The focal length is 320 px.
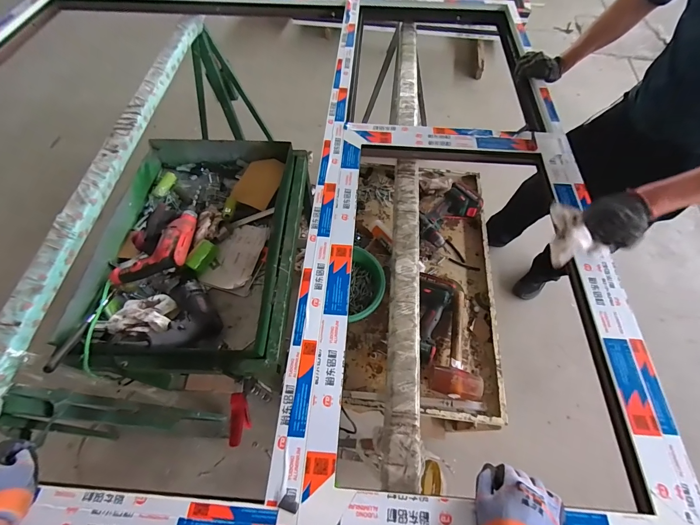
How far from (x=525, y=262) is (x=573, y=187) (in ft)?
3.001

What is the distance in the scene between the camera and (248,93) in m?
2.262

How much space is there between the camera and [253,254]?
91.7 centimetres

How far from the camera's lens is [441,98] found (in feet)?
8.248

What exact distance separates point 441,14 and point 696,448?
7.199 feet

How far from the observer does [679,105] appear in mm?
753

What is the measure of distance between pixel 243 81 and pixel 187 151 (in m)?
1.578

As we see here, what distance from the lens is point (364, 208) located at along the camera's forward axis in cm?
112.2

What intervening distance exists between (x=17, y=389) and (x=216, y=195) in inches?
26.06

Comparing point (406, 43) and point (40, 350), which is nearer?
point (40, 350)

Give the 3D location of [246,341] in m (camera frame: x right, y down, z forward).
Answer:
(-0.265, 0.202, 0.830)

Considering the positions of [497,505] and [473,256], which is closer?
[497,505]

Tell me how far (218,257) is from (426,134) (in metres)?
0.666

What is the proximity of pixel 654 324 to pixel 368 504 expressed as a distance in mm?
1910

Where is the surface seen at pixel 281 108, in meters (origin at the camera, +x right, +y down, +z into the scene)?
(-0.477, -1.065, 2.251)

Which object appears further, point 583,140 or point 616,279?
point 583,140

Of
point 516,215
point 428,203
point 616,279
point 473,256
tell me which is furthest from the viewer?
point 516,215

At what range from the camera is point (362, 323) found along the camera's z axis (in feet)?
3.004

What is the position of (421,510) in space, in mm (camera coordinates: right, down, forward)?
(103, 355, 464)

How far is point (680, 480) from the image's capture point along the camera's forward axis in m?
0.486

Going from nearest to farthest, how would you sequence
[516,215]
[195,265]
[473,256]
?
[195,265] → [473,256] → [516,215]

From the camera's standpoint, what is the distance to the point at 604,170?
1021 mm

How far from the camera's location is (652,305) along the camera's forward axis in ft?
5.420
